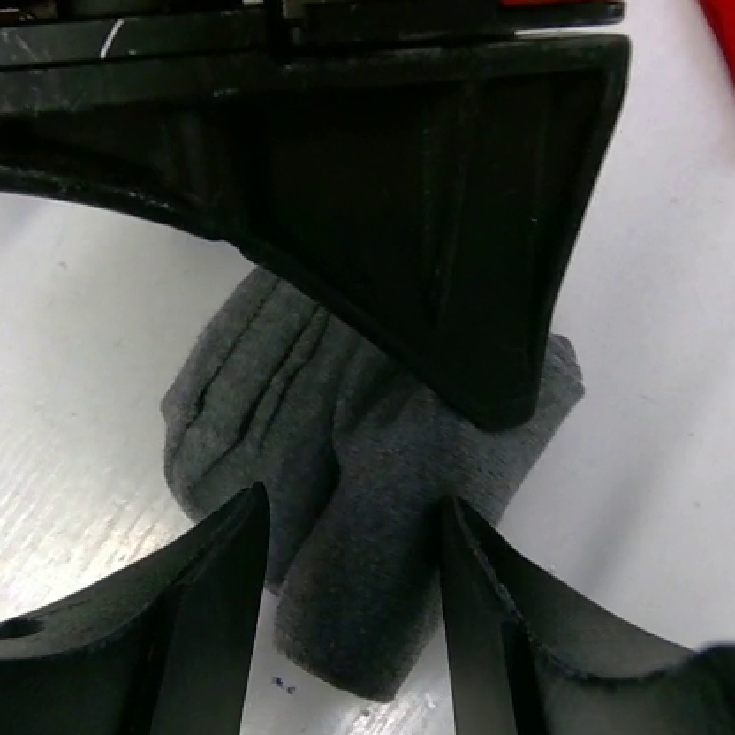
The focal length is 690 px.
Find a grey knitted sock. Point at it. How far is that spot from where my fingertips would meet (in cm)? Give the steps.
Where the fingertips would meet: pixel (353, 509), depth: about 14.9 cm
Grey knitted sock: pixel (251, 396), depth: about 15.5 cm
Forward = object depth - fingertip depth = 15.5 - 14.9 = 0.6 cm
Right of the fingertips: about -2.3 cm
Down from the fingertips: about -2.4 cm
Total distance = sqrt(forward^2 + right^2 + down^2) = sqrt(0.6^2 + (-2.3)^2 + (-2.4)^2) = 3.4 cm
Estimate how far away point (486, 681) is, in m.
0.086
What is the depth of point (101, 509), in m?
0.171
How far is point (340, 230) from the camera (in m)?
0.109
